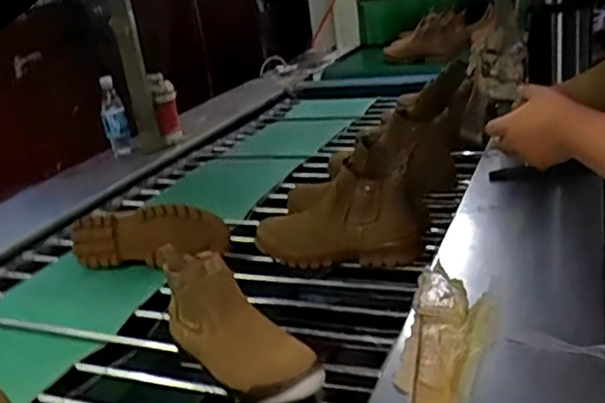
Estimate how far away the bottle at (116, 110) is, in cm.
173.1
